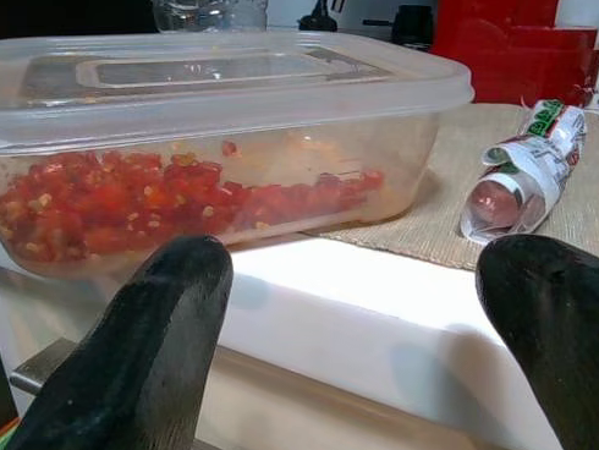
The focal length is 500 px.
Am I right that the spot at (159,286) is closer to the camera than the spot at (466,422), or not?
A: Yes B: No
A
what is distance of the spot at (120,258) to the camera
A: 8.7 cm B: 55.6 cm C: 30.0 cm D: 16.2 cm
D
Q: distance between the spot at (192,26) and the spot at (159,286)?
A: 23.7 cm B: 46.8 cm C: 181.6 cm D: 92.2 cm
A
The spot at (531,247) and the spot at (192,26): how much farther off is the second one?
A: 18.9 cm B: 29.8 cm C: 46.9 cm
A
How far is the spot at (439,423) from me, looking through this camera?
A: 5.1 cm B: 7.4 cm C: 15.5 cm D: 10.7 cm
C
Estimate how far from the lens the spot at (54,257) is.
A: 15.6 cm B: 32.5 cm C: 67.9 cm D: 7.5 cm
A
